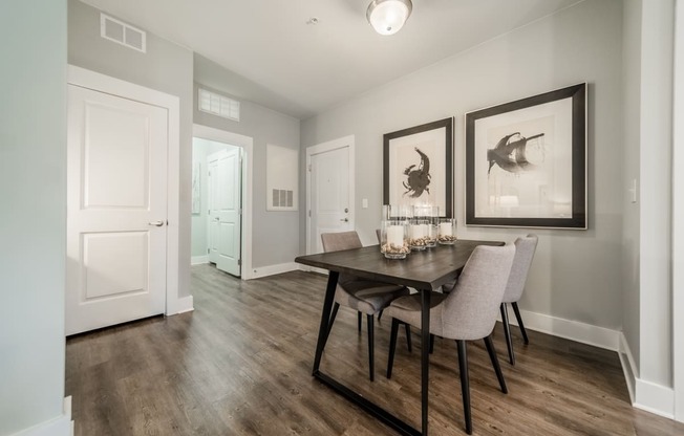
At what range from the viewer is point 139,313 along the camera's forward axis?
8.11ft

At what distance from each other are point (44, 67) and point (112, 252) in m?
1.79

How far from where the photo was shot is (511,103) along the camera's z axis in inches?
94.6

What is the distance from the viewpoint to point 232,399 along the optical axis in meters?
1.43

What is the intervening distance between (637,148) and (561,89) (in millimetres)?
964

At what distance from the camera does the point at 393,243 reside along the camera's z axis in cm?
154

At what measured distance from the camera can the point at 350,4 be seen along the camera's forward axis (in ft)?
6.91

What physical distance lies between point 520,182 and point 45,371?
324cm

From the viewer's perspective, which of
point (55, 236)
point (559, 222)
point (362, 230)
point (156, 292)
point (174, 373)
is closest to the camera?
point (55, 236)

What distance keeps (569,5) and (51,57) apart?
338 centimetres

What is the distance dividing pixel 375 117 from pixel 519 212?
7.01 feet

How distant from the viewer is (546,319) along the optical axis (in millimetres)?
2250

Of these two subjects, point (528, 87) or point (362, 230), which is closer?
point (528, 87)

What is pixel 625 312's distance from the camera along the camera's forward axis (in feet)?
5.97

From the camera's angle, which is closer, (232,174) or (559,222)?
(559,222)

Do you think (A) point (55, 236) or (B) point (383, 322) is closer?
(A) point (55, 236)

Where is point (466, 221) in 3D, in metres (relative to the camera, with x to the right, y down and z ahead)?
(1.28, 0.04, 2.69)

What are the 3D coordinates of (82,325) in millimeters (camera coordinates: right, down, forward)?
(-2182, 904, 2191)

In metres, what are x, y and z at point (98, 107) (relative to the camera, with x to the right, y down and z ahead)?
(-2.09, -0.95, 2.23)

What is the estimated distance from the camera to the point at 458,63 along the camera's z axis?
9.05ft

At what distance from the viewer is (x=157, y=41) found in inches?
99.7

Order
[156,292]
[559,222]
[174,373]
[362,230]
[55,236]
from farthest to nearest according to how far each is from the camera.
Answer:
[362,230]
[156,292]
[559,222]
[174,373]
[55,236]

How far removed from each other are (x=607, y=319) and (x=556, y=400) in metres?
1.06
